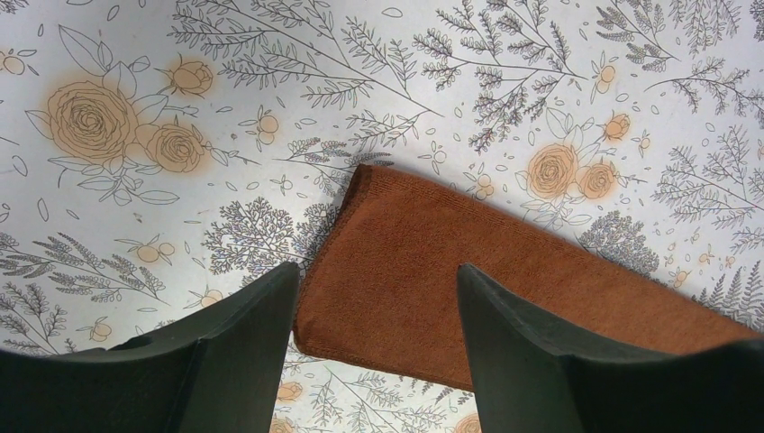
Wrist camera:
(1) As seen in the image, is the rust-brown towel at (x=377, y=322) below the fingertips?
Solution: yes
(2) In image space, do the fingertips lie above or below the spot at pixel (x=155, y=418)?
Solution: above
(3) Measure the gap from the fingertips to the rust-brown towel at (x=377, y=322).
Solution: 13.7 centimeters
